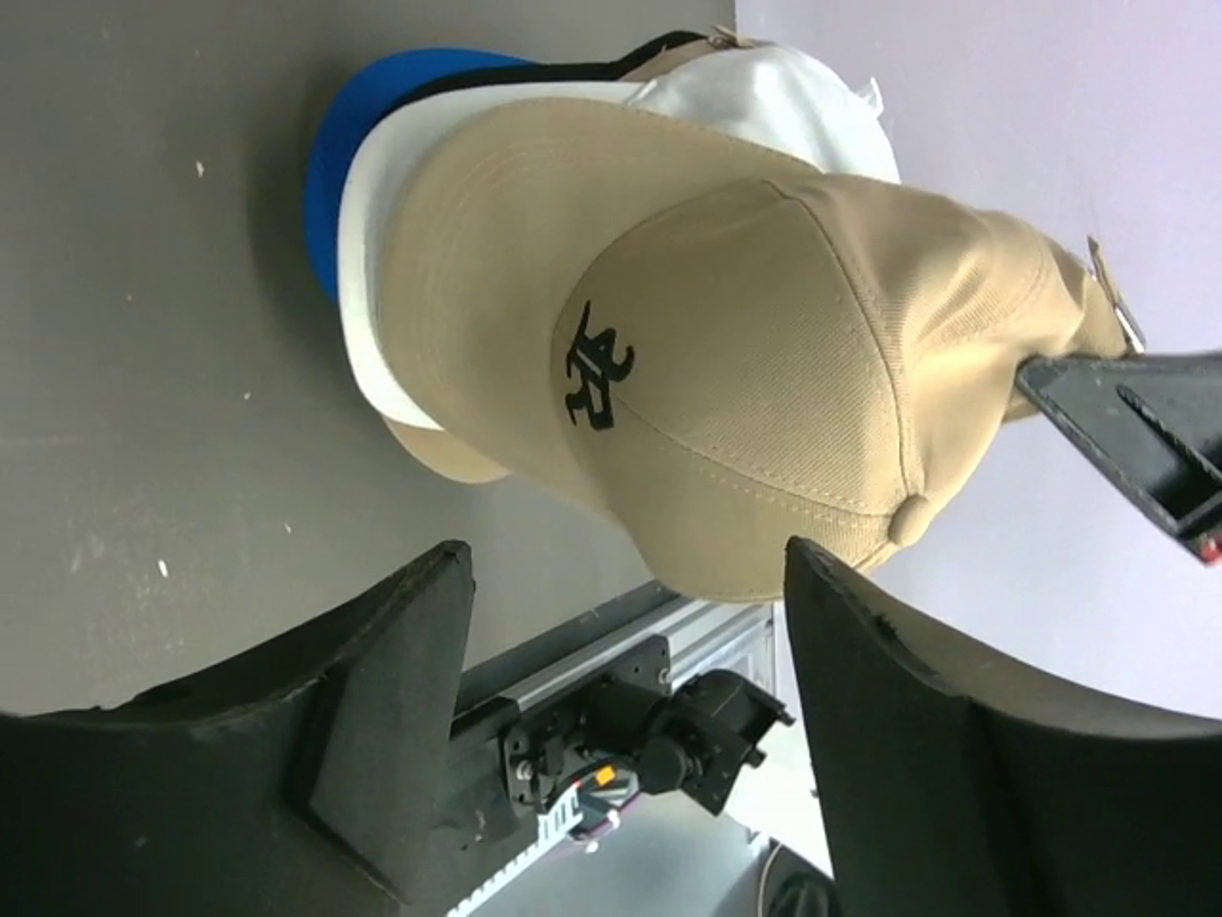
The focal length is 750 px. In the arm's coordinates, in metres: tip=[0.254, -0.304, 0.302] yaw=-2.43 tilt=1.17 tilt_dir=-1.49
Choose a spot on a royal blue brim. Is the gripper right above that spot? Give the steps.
Royal blue brim: pixel (367, 96)
Spot straight below the gripper: (99, 491)
Offset right in the picture ≈ 0.093 m
Offset up in the picture ≈ 0.183 m
Picture right, in the arm's axes = (cos(yaw), sin(yaw)) = (cos(-2.43), sin(-2.43)) = (-0.757, -0.653)
Picture up, in the arm's axes = (-sin(yaw), cos(yaw)) = (0.653, -0.757)
Move = offset right * picture right + offset up * picture up = 0.093 * (-0.757, -0.653) + 0.183 * (0.653, -0.757) = (0.049, -0.199) m
Target = tip + move = (0.254, -0.304) + (0.049, -0.199) = (0.303, -0.503) m
Length of the move = sqrt(0.049^2 + (-0.199)^2) = 0.205 m
Lined up (within 0.02 m)? 0.205 >= 0.02, so no
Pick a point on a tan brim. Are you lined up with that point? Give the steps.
Tan brim: pixel (447, 457)
Spot straight below the gripper: (99, 491)
Offset right in the picture ≈ 0.145 m
Offset up in the picture ≈ 0.011 m
Picture right, in the arm's axes = (cos(yaw), sin(yaw)) = (cos(-2.43), sin(-2.43)) = (-0.757, -0.653)
Picture up, in the arm's axes = (-sin(yaw), cos(yaw)) = (0.653, -0.757)
Move = offset right * picture right + offset up * picture up = 0.145 * (-0.757, -0.653) + 0.011 * (0.653, -0.757) = (-0.103, -0.103) m
Target = tip + move = (0.254, -0.304) + (-0.103, -0.103) = (0.151, -0.407) m
Length of the move = sqrt((-0.103)^2 + (-0.103)^2) = 0.146 m
Lined up (within 0.02 m)? 0.146 >= 0.02, so no
